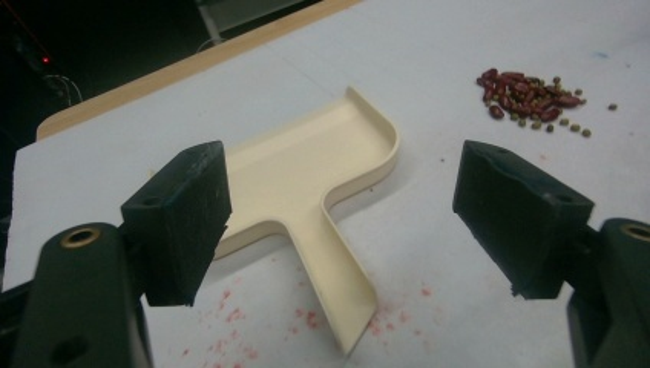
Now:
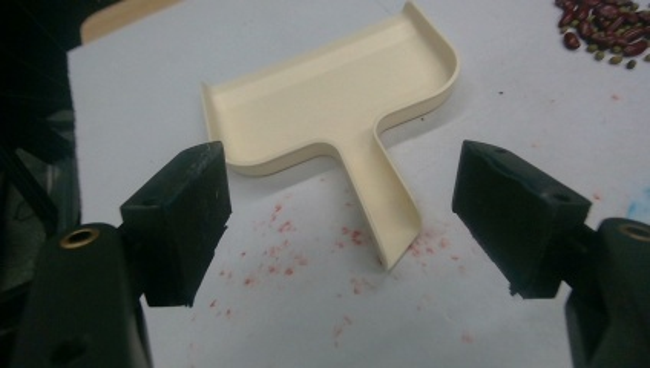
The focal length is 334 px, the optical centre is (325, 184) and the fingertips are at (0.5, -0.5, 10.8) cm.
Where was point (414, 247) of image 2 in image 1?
[373, 325]
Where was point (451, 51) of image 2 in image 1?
[390, 125]
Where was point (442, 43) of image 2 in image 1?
[381, 119]
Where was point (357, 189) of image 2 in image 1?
[308, 266]
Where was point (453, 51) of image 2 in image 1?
[391, 125]
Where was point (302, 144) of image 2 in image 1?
[250, 224]
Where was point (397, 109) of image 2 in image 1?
[344, 182]
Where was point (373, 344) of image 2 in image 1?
out of view
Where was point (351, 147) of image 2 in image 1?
[300, 223]
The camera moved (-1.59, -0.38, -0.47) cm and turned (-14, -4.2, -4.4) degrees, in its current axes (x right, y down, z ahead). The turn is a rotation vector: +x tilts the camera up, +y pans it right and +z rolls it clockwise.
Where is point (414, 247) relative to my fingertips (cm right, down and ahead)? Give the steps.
Same point in image 1: (373, 325)
Lens distortion: small
Without the rotation = (373, 325) rotated by (14, 4.2, 4.4) degrees = (387, 241)
Shift in x = 387 − 414 = -27 px
Pixels from centre = 387 − 325 = 62 px
Depth = (focal length × move right − pixels from centre × move ahead) / shift = (334 × (-1.59) − 62 × (-0.47)) / (-27) = (-531.06 − (-29.14)) / (-27) = -501.92 / (-27) = 18.6 cm
Right of the camera = (x − centre x) × depth / focal length = (414 − 325) × 18.6 / 334 = 5.0 cm
Down from the camera = (y − centre y) × depth / focal length = (247 − 184) × 18.6 / 334 = 3.5 cm
Offset = (right, down, depth) − fingertips = (5.0, 3.5, 18.6) − (0.5, -0.5, 10.8) = (4.5, 4.0, 7.8) cm
Between the fingers? no
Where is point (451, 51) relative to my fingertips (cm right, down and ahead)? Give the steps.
Same point in image 1: (390, 125)
Lens distortion: small
Without the rotation = (390, 125) rotated by (14, 4.2, 4.4) degrees = (430, 40)
Shift in x = 430 − 451 = -21 px
Pixels from centre = 430 − 325 = 105 px
Depth = (focal length × move right − pixels from centre × move ahead) / shift = (334 × (-1.59) − 105 × (-0.47)) / (-21) = (-531.06 − (-49.35)) / (-21) = -481.71 / (-21) = 22.9 cm
Right of the camera = (x − centre x) × depth / focal length = (451 − 325) × 22.9 / 334 = 8.6 cm
Down from the camera = (y − centre y) × depth / focal length = (51 − 184) × 22.9 / 334 = -9.1 cm
Offset = (right, down, depth) − fingertips = (8.6, -9.1, 22.9) − (0.5, -0.5, 10.8) = (8.1, -8.6, 12.1) cm
Between the fingers? no
